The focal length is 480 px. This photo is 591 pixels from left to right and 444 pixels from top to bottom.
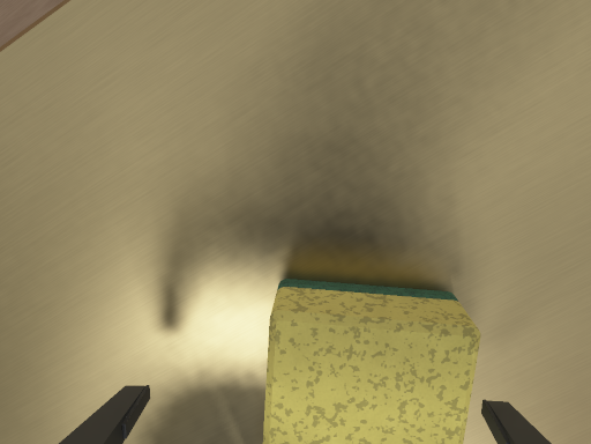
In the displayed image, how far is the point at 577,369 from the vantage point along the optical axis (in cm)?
15.3

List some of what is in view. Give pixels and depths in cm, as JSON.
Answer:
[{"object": "sponge", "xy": [367, 365], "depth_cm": 12.7}]

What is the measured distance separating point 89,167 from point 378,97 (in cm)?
9.0

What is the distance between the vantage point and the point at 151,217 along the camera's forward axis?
0.150 metres

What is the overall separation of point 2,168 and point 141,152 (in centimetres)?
4.5

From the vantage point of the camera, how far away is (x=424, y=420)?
130mm

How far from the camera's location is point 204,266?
0.153 meters

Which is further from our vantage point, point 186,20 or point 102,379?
point 102,379

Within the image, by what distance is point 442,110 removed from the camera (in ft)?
0.452

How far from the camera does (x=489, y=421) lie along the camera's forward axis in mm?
130

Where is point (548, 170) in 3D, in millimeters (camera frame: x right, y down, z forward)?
(74, -15, 140)

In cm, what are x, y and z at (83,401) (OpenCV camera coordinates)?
(-7.3, 6.2, 16.7)

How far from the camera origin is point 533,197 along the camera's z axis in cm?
14.2

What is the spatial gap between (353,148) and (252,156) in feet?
0.099

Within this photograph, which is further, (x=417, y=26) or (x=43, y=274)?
(x=43, y=274)

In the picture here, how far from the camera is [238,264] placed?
15.2cm

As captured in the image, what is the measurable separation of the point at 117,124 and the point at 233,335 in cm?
7.6
